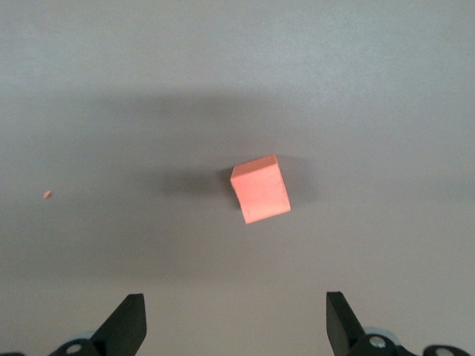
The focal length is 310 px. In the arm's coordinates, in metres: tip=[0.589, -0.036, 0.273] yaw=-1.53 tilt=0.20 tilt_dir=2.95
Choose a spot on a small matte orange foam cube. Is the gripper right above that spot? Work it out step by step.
Small matte orange foam cube: at (257, 180)
Spot straight below the gripper: (254, 178)
Offset right in the picture ≈ 0.004 m
Offset up in the picture ≈ -0.002 m
Picture right, in the arm's axes = (cos(yaw), sin(yaw)) = (cos(-1.53), sin(-1.53)) = (0.041, -0.999)
Picture up, in the arm's axes = (-sin(yaw), cos(yaw)) = (0.999, 0.041)
Move = offset right × picture right + offset up × picture up = 0.004 × (0.041, -0.999) + (-0.002) × (0.999, 0.041) = (-0.002, -0.004) m
New position = tip + move = (0.589, -0.036) + (-0.002, -0.004) = (0.587, -0.040) m
Distance to move = √((-0.002)² + (-0.004)²) = 0.004 m
Lined up (within 0.02 m)? 0.004 < 0.02, so yes
